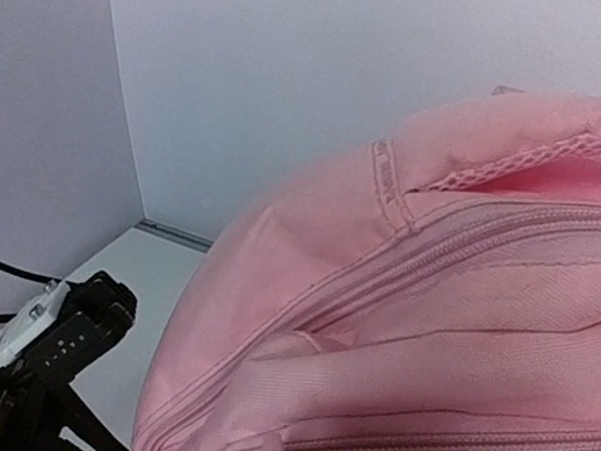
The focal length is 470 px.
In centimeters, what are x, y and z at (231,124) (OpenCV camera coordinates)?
(-10.1, -14.9, 67.3)

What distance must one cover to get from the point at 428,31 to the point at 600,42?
0.190 meters

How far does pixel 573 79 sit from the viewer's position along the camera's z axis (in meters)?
0.424

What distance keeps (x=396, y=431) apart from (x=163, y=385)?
0.114 metres

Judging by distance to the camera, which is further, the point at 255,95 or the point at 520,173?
the point at 255,95

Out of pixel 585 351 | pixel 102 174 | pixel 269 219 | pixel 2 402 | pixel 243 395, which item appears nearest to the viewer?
pixel 585 351

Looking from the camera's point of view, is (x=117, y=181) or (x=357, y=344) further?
(x=117, y=181)

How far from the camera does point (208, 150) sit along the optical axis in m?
0.718

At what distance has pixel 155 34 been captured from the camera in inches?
25.87

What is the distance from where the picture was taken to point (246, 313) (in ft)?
0.493

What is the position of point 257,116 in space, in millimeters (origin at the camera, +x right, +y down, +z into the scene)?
(-60, -153, 643)

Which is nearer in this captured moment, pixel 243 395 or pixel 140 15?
pixel 243 395

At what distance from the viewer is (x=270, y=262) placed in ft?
0.470

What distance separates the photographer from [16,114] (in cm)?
57.7

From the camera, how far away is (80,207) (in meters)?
0.733

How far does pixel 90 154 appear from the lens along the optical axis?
0.726 m

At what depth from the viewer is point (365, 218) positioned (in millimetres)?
124

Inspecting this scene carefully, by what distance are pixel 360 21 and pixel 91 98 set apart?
45.2 cm

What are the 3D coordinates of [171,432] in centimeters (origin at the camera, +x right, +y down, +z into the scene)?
(-5.4, 8.7, 18.0)

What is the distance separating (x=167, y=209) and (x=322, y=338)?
2.472ft

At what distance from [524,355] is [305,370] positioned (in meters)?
0.054

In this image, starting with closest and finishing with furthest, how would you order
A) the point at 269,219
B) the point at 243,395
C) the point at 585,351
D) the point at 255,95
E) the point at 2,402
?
the point at 585,351 → the point at 243,395 → the point at 269,219 → the point at 2,402 → the point at 255,95

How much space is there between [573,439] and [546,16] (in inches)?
17.92
